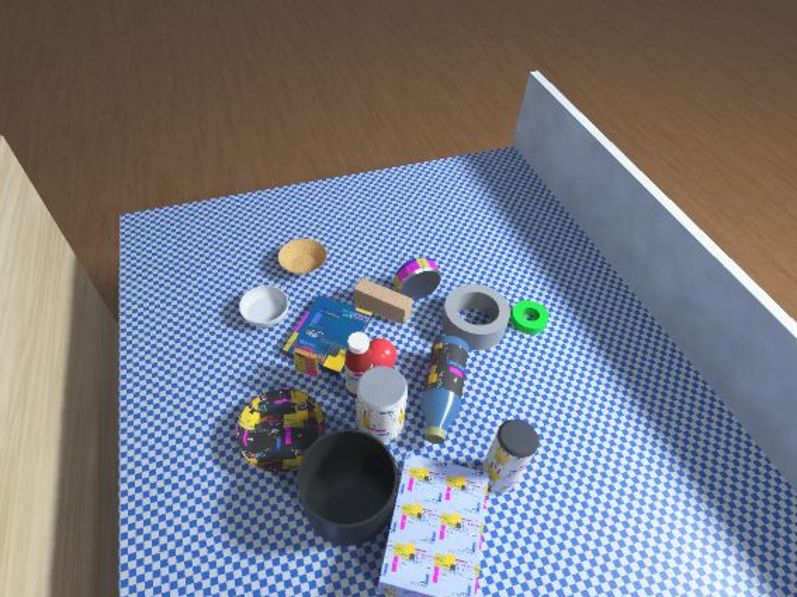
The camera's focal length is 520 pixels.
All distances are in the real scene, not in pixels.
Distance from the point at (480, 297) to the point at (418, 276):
12 cm
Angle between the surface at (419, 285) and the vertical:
0°
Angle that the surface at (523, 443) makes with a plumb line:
90°
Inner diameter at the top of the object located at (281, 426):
13 cm
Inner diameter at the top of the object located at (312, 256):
9 cm
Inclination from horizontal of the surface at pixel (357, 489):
0°
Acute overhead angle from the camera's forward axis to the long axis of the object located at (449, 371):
8°
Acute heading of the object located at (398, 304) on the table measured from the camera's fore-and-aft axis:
67°
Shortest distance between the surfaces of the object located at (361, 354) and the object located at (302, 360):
5 cm
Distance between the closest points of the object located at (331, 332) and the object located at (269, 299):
3 cm
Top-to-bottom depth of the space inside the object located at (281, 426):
3 cm
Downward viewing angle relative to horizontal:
50°
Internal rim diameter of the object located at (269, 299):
8 cm
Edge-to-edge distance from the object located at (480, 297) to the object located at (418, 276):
3 cm
